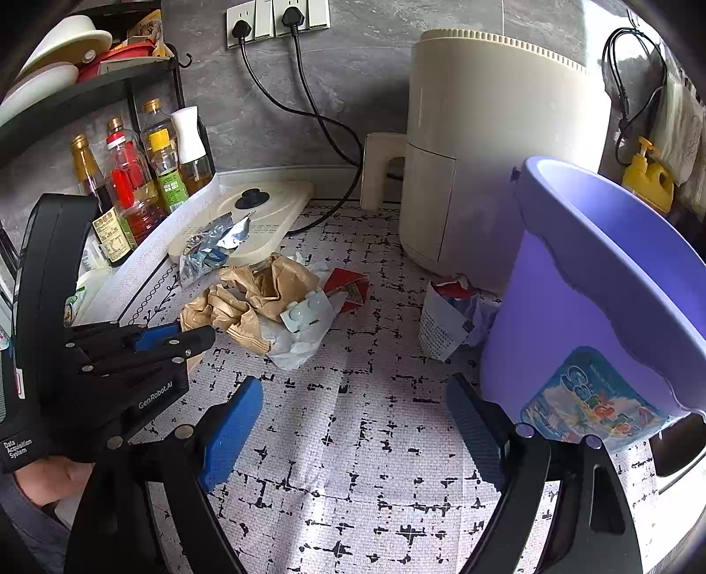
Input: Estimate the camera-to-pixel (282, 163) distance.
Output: I'd say 42.9 centimetres.
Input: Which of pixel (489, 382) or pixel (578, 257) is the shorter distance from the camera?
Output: Pixel (578, 257) is closer to the camera.
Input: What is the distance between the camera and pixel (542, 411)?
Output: Looks like 10.9 centimetres.
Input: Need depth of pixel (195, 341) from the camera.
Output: Somewhere near 16.1 centimetres.
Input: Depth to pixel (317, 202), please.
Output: Estimated at 42.8 centimetres.
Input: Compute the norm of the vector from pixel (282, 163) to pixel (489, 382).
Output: Roughly 45.9 centimetres.
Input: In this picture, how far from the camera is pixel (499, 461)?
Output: It's roughly 6.1 centimetres from the lens.
